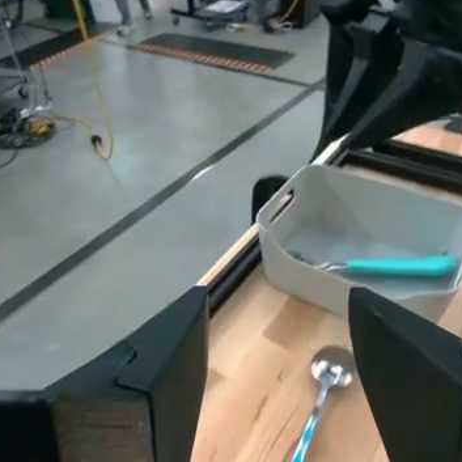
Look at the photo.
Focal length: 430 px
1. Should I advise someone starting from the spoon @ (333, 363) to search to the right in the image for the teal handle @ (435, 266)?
Yes
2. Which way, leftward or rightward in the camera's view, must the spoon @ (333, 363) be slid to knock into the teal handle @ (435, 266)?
Rightward
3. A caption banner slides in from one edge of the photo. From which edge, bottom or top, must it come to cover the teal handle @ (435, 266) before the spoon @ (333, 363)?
Top
